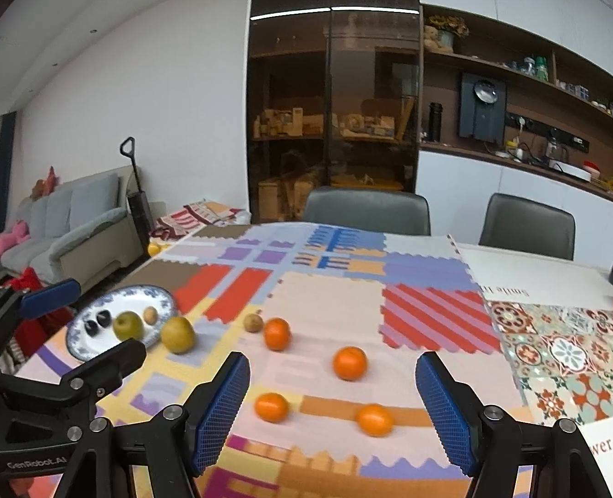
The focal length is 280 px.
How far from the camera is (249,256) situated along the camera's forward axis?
620mm

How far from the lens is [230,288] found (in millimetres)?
494

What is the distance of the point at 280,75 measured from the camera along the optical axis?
1271mm

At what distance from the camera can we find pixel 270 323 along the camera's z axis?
34.5 cm

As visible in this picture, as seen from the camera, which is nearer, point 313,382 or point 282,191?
point 313,382

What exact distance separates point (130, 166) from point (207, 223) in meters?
1.043

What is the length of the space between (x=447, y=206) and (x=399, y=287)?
80.9 cm

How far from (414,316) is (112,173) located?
240.9 centimetres

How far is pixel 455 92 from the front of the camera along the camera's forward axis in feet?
4.069

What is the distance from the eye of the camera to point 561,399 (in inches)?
8.20

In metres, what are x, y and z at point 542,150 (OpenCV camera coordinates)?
(1.355, -0.635, 1.158)

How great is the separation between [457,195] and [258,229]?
0.855 meters

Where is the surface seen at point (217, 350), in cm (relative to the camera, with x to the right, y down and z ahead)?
(-12.1, 13.2, 34.7)

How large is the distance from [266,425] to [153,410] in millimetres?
137

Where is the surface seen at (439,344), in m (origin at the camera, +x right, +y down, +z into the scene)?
(0.181, 0.128, 0.341)

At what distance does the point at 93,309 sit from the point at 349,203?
690mm

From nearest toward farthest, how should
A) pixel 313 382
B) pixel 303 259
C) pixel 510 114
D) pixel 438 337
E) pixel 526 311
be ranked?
pixel 313 382, pixel 438 337, pixel 526 311, pixel 303 259, pixel 510 114

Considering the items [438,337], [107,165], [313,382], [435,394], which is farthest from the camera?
[107,165]

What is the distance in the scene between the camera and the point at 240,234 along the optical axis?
2.467 feet

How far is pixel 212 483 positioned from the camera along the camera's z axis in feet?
0.582

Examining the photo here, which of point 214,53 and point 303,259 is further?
point 214,53

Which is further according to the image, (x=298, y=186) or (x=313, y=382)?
(x=298, y=186)

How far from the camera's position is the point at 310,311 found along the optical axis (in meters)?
0.426
